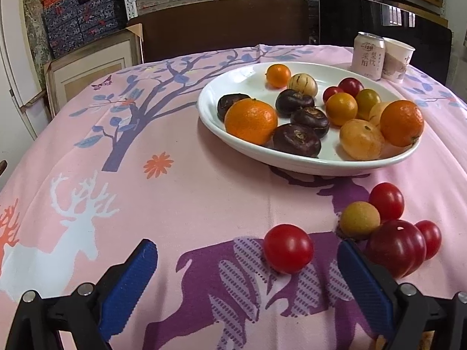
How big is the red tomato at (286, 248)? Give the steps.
True size ~ 2.9 cm
Opposite edges: (269, 266), (304, 231)
Size in pixels = sqrt((304 - 269)**2 + (266 - 231)**2) = 49 px
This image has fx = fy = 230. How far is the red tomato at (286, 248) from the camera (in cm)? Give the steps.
Depth = focal length * true size / size in pixels = 230 * 2.9 / 49 = 13.6 cm
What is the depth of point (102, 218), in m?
0.17
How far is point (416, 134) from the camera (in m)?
0.16
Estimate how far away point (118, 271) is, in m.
0.08
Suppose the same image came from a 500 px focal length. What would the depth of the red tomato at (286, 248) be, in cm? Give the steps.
Depth = focal length * true size / size in pixels = 500 * 2.9 / 49 = 29.6 cm
